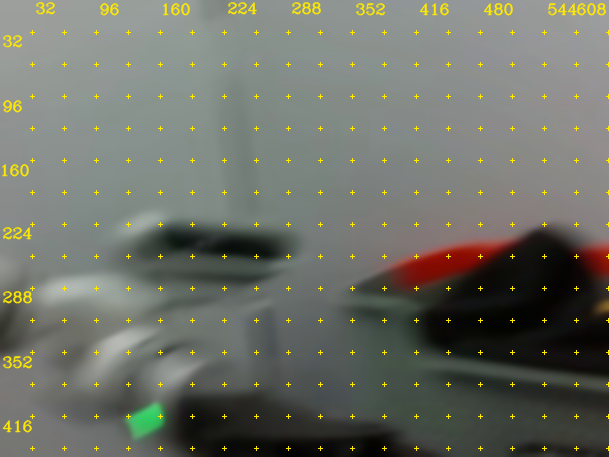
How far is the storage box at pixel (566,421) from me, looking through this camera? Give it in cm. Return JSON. {"value_cm": 51.2}
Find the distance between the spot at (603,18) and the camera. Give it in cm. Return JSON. {"value_cm": 79.0}
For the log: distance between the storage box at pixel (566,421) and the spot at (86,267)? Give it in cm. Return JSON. {"value_cm": 44.2}
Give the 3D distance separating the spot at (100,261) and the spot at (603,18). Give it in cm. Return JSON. {"value_cm": 49.9}
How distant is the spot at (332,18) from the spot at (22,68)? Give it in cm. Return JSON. {"value_cm": 27.3}
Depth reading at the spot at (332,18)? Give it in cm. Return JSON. {"value_cm": 76.5}
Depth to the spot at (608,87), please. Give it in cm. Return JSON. {"value_cm": 79.8}
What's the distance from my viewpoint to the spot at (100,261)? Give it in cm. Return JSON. {"value_cm": 78.1}
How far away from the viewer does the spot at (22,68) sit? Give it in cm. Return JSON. {"value_cm": 75.2}
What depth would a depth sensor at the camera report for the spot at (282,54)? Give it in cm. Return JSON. {"value_cm": 76.6}
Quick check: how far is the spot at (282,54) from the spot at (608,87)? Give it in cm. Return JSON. {"value_cm": 29.6}
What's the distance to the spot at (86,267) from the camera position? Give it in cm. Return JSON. {"value_cm": 78.0}
